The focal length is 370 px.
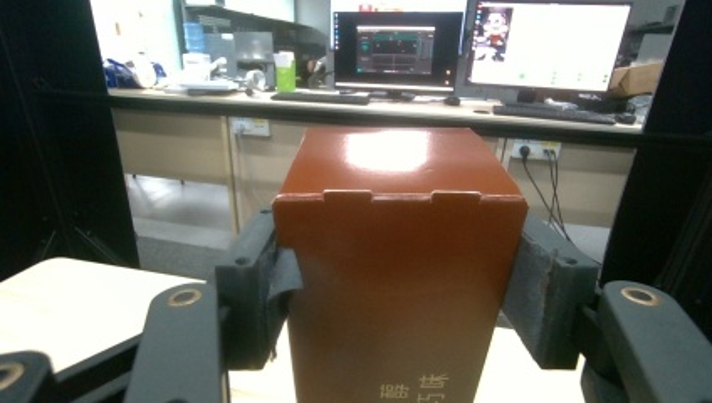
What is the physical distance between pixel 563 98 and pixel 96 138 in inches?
75.03

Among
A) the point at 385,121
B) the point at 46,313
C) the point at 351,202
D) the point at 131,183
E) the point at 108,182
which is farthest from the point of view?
the point at 131,183

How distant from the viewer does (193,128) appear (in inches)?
62.84

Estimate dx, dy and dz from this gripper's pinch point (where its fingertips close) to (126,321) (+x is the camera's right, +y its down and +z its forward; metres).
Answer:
(-0.293, 0.138, 0.338)

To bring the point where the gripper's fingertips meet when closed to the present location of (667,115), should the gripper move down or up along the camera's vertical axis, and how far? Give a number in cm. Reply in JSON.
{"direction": "up", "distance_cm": 24.0}

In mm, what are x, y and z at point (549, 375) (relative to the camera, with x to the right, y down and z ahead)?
(216, 191, 402)

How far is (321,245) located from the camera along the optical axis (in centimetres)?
7.5

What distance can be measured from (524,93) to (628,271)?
3.077 feet

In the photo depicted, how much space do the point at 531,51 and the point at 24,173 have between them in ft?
6.494

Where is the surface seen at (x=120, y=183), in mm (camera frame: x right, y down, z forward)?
(-814, -69, 1254)

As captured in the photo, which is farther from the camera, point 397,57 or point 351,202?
point 397,57

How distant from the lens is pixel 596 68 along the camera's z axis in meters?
1.563

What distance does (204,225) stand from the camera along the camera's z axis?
77.24 inches

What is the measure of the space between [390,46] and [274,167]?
2.542ft

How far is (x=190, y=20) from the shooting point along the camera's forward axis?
13.300ft

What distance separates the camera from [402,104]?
1.645 meters

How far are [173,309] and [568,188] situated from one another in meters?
1.632

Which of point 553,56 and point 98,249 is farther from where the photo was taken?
point 553,56

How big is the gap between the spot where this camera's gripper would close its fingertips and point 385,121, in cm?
95.7

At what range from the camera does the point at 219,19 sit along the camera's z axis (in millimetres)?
4229

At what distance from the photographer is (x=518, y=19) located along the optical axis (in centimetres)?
154.7

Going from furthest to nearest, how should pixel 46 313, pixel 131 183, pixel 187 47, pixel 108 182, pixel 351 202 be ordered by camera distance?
1. pixel 187 47
2. pixel 131 183
3. pixel 108 182
4. pixel 46 313
5. pixel 351 202

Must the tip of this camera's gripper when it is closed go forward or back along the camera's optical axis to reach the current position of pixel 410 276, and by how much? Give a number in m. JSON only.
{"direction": "back", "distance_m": 0.034}

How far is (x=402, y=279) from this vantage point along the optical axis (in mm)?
78

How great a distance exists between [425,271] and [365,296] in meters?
0.014

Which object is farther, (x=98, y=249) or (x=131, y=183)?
(x=131, y=183)

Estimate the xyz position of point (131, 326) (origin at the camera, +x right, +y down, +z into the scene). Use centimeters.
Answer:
(-27.3, 15.0, 44.3)
